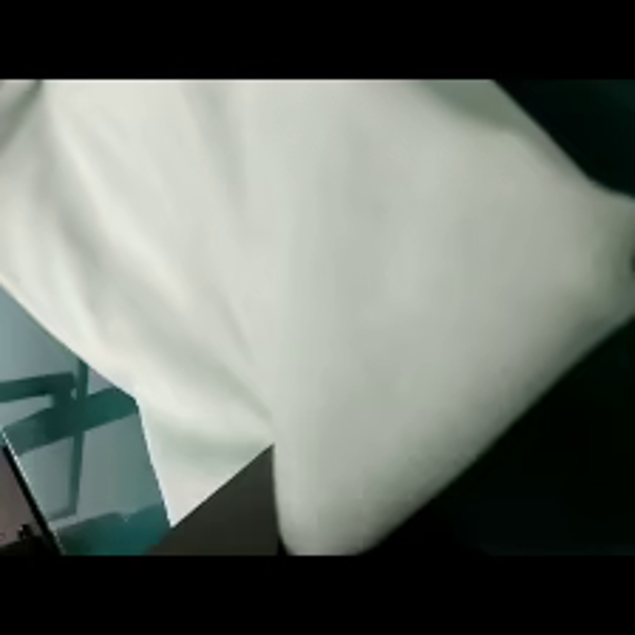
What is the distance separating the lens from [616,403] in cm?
12.0

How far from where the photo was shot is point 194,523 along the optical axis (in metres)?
0.12

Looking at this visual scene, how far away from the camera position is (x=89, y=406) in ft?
1.20

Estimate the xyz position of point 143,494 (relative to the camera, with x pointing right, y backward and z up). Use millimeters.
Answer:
(-67, -327, -71)

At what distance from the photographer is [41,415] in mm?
453

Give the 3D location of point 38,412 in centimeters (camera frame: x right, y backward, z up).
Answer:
(-16.6, -45.6, -4.2)

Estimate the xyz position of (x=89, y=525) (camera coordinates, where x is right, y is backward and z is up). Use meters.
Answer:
(-0.118, -0.412, -0.110)

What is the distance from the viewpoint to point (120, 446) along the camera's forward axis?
0.34 meters

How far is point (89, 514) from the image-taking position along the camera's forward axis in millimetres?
408

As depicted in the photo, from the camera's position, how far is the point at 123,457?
339 mm

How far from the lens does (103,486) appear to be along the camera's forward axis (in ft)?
1.23

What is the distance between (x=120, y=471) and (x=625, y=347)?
0.28 m

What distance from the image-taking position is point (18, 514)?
54.4 centimetres

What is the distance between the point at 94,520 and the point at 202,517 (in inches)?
12.17
